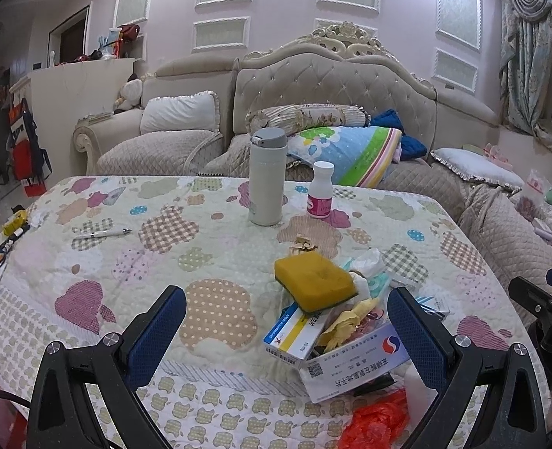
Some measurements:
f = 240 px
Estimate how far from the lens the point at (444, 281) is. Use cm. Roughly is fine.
It's 33 cm away.

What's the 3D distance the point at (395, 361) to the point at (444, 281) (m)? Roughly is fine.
Around 0.24 m, point to point.

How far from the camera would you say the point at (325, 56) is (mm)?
The point at (325, 56) sits about 1336 mm away.

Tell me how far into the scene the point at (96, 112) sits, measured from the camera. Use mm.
I'd say 1263 mm.

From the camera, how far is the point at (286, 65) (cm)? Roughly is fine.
Roughly 136 cm from the viewpoint.

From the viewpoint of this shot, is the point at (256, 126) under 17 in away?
no

